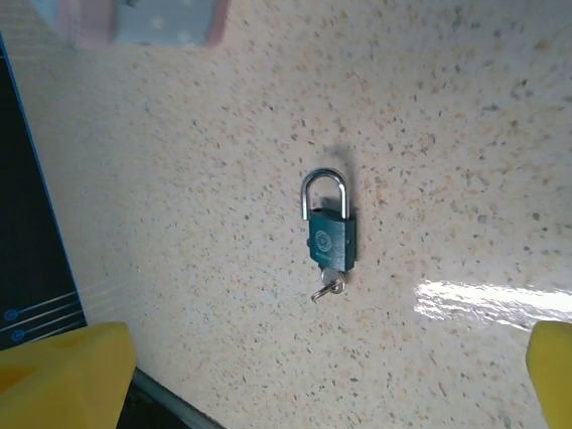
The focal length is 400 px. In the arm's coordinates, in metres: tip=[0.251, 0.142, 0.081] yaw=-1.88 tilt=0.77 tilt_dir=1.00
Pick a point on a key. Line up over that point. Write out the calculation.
Key: pixel (331, 285)
Going straight down, the gripper lands at: (467, 247)
Error right in the image ≈ -0.064 m
Error up in the image ≈ -0.037 m
Image right, in the arm's axes = (cos(yaw), sin(yaw)) = (cos(-1.88), sin(-1.88)) = (-0.304, -0.953)
Image up, in the arm's axes = (-sin(yaw), cos(yaw)) = (0.953, -0.304)
Move = error right × image right + error up × image up = -0.064 × (-0.304, -0.953) + (-0.037) × (0.953, -0.304) = (-0.016, 0.072) m
Goal = tip + move = (0.251, 0.142) + (-0.016, 0.072) = (0.235, 0.214) m
Length of the move = √((-0.016)² + 0.072²) = 0.074 m
Lined up before the move (within 0.02 m)? 0.074 ≥ 0.02, so no
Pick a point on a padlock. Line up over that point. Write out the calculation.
Padlock: pixel (329, 239)
Going straight down, the gripper lands at: (467, 247)
Error right in the image ≈ -0.059 m
Error up in the image ≈ -0.008 m (measured in the arm's xy plane; from this camera angle, the point appears above the landing spot)
Image right, in the arm's axes = (cos(yaw), sin(yaw)) = (cos(-1.88), sin(-1.88)) = (-0.304, -0.953)
Image up, in the arm's axes = (-sin(yaw), cos(yaw)) = (0.953, -0.304)
Move = error right × image right + error up × image up = -0.059 × (-0.304, -0.953) + (-0.008) × (0.953, -0.304) = (0.010, 0.059) m
Goal = tip + move = (0.251, 0.142) + (0.010, 0.059) = (0.261, 0.201) m
Length of the move = √(0.010² + 0.059²) = 0.060 m
Lined up before the move (within 0.02 m)? 0.060 ≥ 0.02, so no
